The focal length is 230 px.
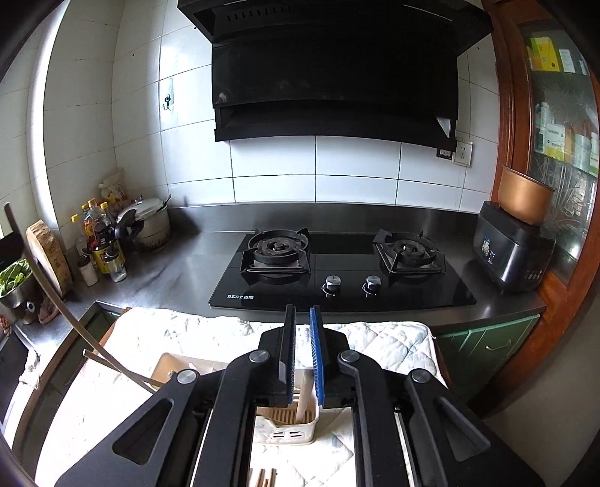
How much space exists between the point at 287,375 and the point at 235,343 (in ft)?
1.284

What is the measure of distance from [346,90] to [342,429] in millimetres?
852

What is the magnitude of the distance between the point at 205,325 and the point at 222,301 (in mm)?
109

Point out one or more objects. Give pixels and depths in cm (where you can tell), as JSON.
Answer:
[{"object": "pale stick", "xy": [302, 406], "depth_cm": 21.1}, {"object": "tan board", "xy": [168, 367]}, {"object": "long thin stick", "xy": [56, 299]}, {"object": "pot", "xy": [150, 220], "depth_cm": 75.6}, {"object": "black cooker", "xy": [509, 255]}, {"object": "white quilted cloth", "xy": [187, 330], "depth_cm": 44.4}]

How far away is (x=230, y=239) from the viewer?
0.873m

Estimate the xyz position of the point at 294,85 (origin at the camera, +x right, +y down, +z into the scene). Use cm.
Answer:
(-1.4, -54.2, 58.9)

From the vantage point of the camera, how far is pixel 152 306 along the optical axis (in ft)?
1.753

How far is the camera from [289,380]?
7.2 cm

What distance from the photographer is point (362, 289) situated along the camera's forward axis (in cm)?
59.8

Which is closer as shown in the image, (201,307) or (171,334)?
(171,334)

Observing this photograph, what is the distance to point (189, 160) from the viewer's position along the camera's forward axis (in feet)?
2.695

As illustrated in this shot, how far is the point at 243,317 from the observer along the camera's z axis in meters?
0.517

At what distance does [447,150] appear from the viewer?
660 millimetres

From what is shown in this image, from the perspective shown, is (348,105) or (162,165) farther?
(162,165)

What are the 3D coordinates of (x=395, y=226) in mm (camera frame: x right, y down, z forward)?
(393, -119, 880)

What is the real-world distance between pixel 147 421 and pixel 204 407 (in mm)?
22

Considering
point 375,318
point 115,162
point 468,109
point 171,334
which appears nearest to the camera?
point 171,334

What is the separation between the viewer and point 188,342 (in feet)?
1.359
